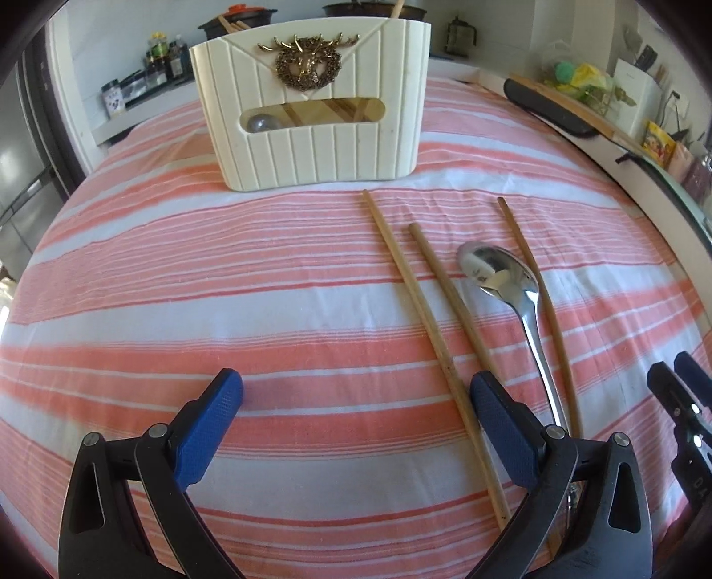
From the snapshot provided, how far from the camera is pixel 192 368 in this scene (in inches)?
4.34

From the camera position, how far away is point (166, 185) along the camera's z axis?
0.20 meters

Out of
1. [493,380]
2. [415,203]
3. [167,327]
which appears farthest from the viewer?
[415,203]

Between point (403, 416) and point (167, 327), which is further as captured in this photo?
point (167, 327)

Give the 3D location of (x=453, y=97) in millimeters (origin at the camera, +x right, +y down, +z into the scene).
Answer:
(173, -342, 365)

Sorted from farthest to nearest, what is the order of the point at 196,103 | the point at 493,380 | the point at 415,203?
the point at 196,103 → the point at 415,203 → the point at 493,380

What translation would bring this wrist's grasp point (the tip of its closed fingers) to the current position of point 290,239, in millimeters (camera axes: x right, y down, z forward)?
(-37, -67, 25)

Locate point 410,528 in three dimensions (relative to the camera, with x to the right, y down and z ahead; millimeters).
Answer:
(21, 87, 73)

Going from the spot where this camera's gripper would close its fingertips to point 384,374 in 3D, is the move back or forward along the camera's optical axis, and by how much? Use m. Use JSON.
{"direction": "back", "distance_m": 0.019}

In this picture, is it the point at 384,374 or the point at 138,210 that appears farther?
the point at 138,210

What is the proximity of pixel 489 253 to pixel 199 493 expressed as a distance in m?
0.19

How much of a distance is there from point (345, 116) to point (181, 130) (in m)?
0.33

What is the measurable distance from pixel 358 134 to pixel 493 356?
156 millimetres

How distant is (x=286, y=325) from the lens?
12.4cm

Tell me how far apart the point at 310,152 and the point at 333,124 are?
26 millimetres

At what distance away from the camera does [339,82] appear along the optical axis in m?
0.13

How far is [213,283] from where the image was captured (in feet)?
0.45

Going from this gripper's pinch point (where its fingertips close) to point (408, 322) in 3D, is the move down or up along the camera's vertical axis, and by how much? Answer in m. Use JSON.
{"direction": "up", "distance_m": 0.022}

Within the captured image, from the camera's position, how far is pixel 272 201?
0.18 metres

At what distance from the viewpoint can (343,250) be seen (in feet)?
0.49

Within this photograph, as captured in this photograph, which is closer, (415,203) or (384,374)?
(384,374)

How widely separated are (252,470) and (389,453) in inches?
2.12

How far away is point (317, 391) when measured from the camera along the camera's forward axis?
0.11 meters

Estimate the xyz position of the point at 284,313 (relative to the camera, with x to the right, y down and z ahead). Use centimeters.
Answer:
(-3.3, 0.9, 12.8)

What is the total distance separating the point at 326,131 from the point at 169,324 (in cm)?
15.1

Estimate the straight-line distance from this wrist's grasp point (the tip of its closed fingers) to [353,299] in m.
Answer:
0.03

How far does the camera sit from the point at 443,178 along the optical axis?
0.20 metres
